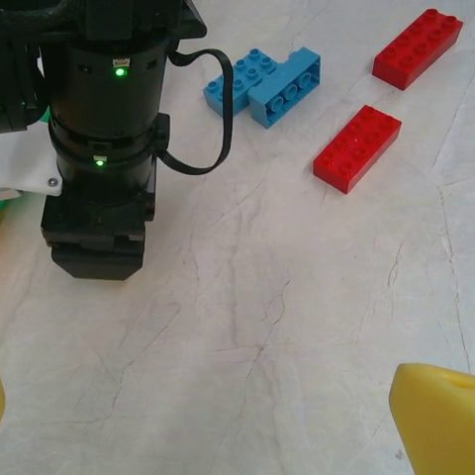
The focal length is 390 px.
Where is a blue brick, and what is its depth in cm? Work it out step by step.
Location: (294, 78)
Opposite edges: (252, 115), (320, 57)
Apparent size = √((320 - 252)² + (115 - 57)²) = 89 px
True size ≈ 7.0 cm
Distance = focal length × true size / apparent size = 390 × 7.0 / 89 = 30.7 cm
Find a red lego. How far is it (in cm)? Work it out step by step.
Location: (371, 131)
Opposite edges: (327, 181), (385, 115)
Apparent size = √((385 - 327)² + (181 - 115)²) = 88 px
True size ≈ 6.5 cm
Distance = focal length × true size / apparent size = 390 × 6.5 / 88 = 28.8 cm
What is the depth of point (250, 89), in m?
0.317
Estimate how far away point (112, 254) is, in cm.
26.0
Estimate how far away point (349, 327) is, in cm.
25.8
